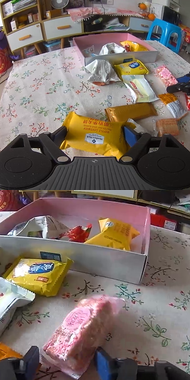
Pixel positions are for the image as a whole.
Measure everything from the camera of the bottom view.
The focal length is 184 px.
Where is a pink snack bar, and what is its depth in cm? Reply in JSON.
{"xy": [79, 329], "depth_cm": 13.3}
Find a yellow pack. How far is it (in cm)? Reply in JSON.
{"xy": [116, 233], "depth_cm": 22.5}
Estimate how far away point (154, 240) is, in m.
0.306
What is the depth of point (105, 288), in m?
0.225
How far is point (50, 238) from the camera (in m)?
0.237
